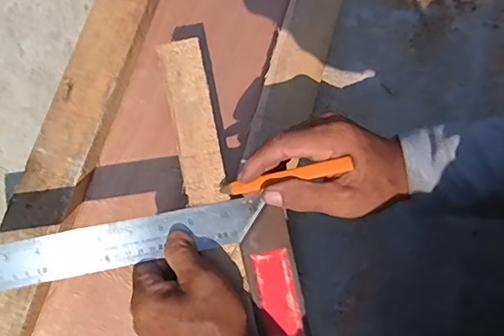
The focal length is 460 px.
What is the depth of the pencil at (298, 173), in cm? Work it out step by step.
Edge pixels: (228, 190), (353, 164)
Physical size parallel to the image plane ≈ 9.8 cm
Size in the image = √((353 − 228)² + (190 − 164)²) = 128 px
Distance from the camera = focal length × physical size ÷ size in the image = 460 × 9.8 ÷ 128 = 35.2 cm
